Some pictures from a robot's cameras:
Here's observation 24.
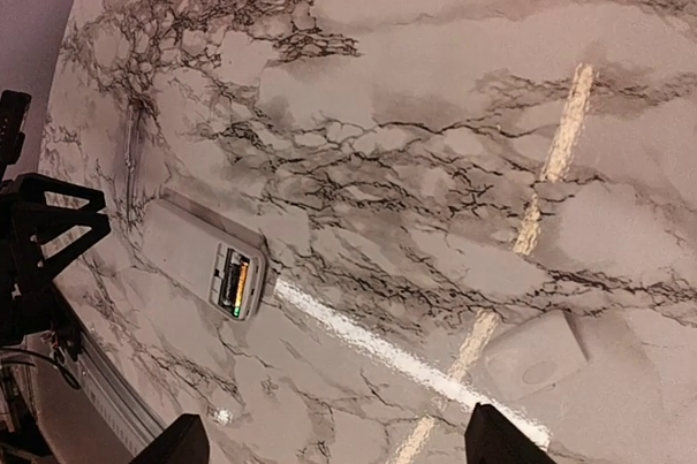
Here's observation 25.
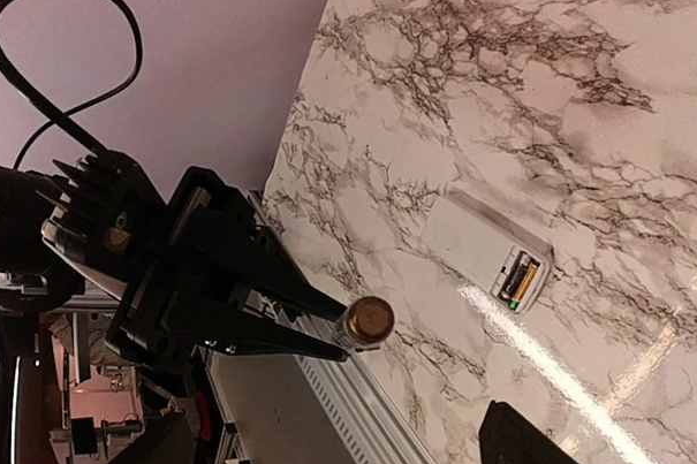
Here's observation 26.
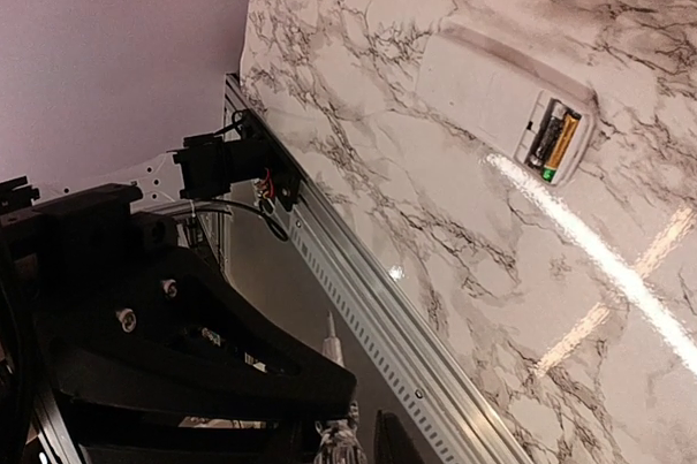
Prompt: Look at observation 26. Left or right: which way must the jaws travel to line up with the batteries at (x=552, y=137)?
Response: Right.

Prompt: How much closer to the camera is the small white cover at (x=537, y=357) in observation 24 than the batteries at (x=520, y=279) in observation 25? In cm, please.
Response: 11.8 centimetres.

